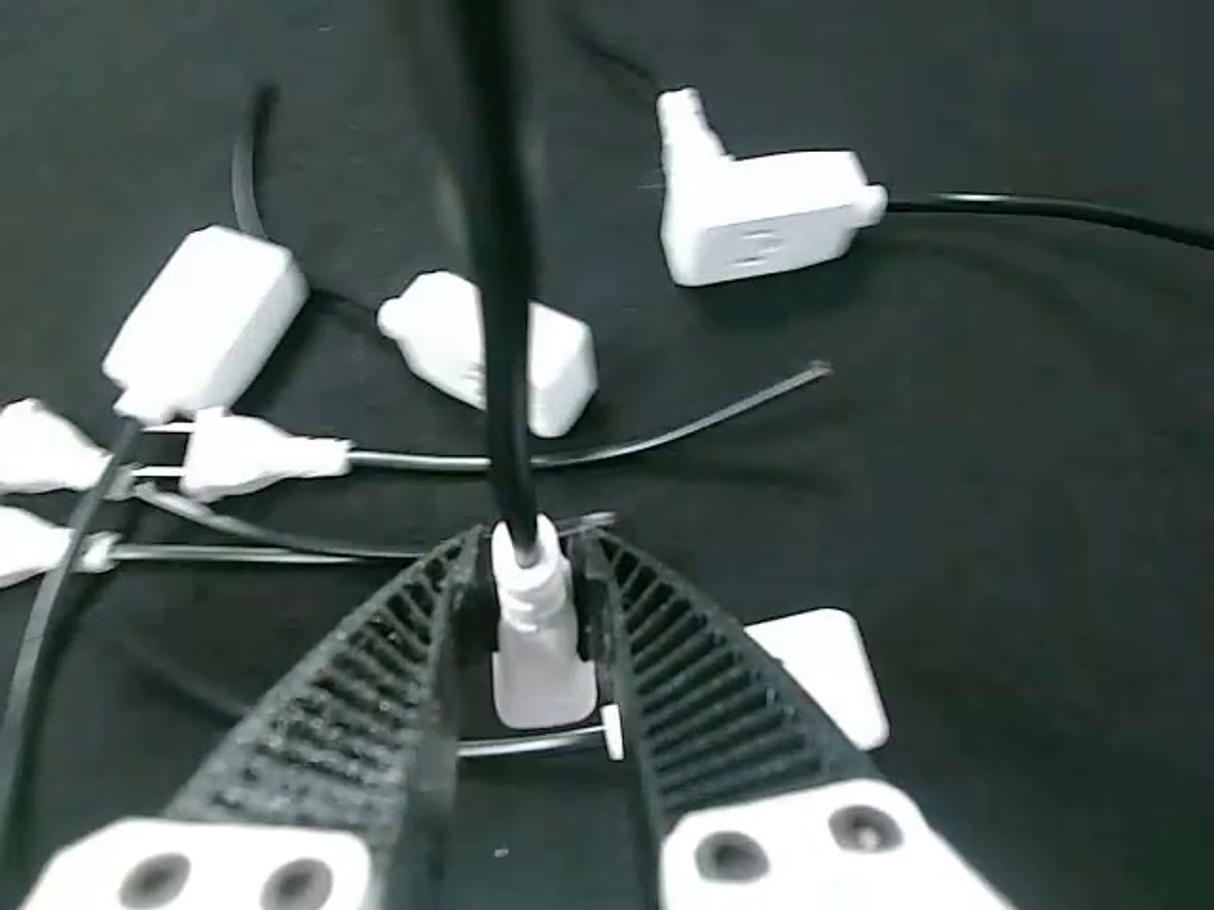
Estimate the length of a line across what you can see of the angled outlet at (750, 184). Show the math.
Physical span ≈ 5.5 cm
Opposite edges: (665, 187), (868, 181)
Span in the image = sqrt((868 - 665)^2 + (187 - 181)^2) = 203 px
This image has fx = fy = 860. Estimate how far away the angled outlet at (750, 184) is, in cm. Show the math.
Distance from the camera = focal length * physical span / span in the image = 860 * 5.5 / 203 = 23.3 cm
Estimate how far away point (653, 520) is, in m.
0.217
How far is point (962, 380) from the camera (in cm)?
22.8
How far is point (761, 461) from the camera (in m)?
0.222
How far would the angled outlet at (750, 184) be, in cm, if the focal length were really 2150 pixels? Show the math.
Distance from the camera = focal length * physical span / span in the image = 2150 * 5.5 / 203 = 58.3 cm
